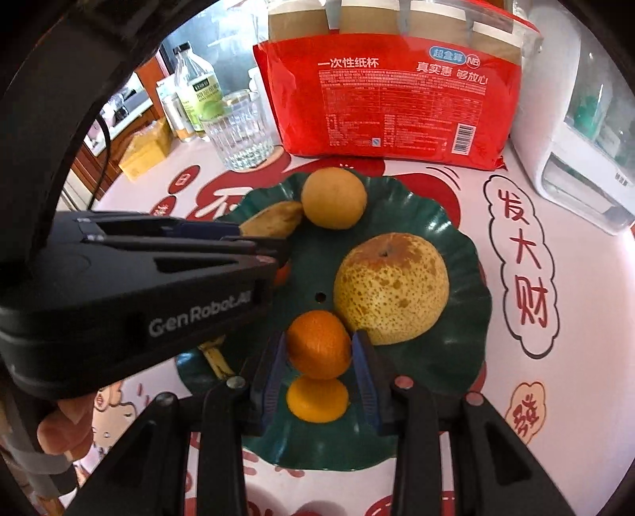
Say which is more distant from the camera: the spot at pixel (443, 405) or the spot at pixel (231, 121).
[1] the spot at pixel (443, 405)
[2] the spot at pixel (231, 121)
2
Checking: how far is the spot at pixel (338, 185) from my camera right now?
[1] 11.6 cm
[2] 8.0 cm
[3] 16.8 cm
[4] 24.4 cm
3
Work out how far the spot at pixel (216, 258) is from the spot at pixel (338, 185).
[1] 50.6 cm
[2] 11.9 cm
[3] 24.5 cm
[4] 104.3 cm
2
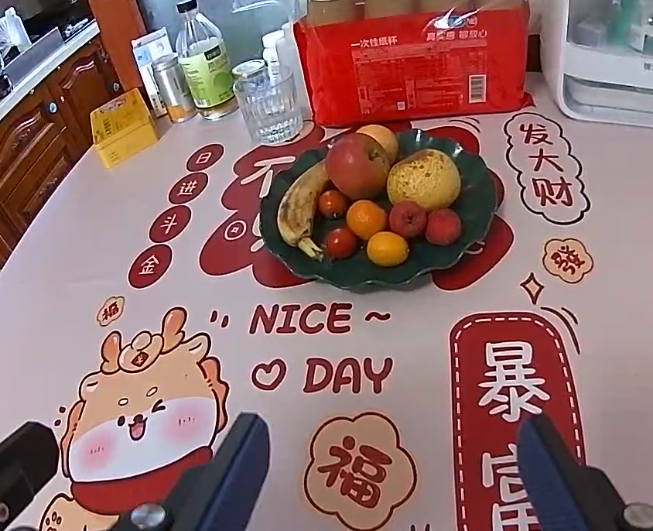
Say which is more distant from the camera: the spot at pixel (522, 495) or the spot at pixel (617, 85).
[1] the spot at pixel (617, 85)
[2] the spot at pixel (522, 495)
1
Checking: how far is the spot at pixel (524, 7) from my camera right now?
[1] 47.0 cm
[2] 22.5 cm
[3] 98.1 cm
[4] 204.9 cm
1
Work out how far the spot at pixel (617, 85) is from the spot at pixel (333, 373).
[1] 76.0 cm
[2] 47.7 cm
2
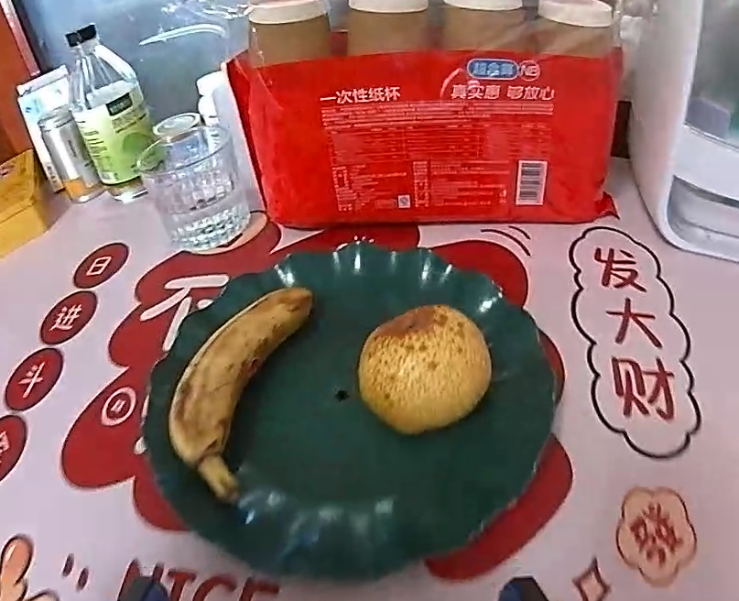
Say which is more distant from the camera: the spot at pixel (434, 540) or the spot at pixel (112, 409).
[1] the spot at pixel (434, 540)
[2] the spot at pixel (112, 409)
2
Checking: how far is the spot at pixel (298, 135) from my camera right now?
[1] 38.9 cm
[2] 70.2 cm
1
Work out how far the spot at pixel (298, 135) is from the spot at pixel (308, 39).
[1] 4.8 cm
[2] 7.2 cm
2
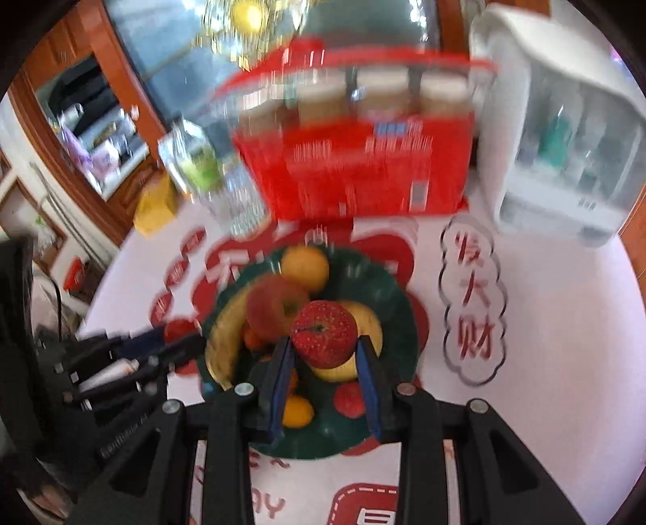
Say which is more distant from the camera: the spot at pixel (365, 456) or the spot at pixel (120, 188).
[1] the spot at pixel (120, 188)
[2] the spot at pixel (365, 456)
1
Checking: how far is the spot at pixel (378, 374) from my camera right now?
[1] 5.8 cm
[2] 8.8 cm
2
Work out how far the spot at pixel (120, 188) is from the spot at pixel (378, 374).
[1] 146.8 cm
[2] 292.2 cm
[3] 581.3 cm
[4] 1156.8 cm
1
